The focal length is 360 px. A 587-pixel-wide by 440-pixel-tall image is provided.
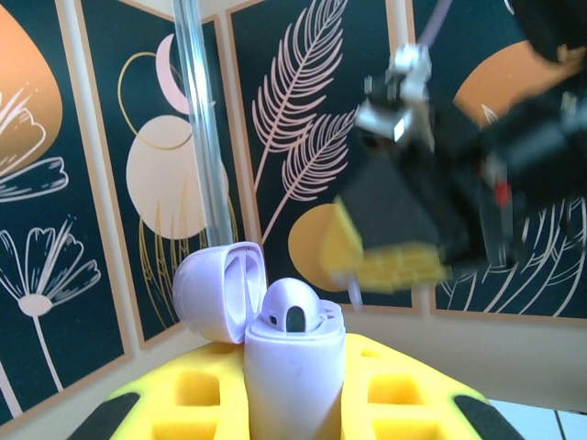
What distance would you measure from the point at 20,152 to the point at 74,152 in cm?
7.6

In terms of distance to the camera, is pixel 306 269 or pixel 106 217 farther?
pixel 306 269

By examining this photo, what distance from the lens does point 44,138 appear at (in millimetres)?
520

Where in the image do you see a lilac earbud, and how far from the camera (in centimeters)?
[292,307], 6.9 centimeters

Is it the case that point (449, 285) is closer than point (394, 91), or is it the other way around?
point (394, 91)

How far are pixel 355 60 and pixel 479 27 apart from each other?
0.195 meters

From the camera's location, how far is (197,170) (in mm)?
799

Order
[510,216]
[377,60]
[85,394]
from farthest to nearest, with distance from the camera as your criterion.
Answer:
[377,60] → [85,394] → [510,216]

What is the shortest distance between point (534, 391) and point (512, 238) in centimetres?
58.5

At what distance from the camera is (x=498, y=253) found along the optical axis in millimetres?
173

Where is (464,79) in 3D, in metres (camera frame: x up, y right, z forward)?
(0.225, 0.272, 0.566)

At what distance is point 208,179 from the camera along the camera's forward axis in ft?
2.638

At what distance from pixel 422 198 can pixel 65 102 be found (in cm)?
58.2

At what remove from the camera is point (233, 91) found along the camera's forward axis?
76.0 cm

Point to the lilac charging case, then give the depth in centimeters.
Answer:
(292,367), 6.4 centimeters

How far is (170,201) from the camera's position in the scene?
2.379 ft

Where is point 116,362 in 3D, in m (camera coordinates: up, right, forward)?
(-0.236, -0.293, 0.604)

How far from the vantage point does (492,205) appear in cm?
14.7

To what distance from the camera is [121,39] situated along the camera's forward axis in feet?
2.103
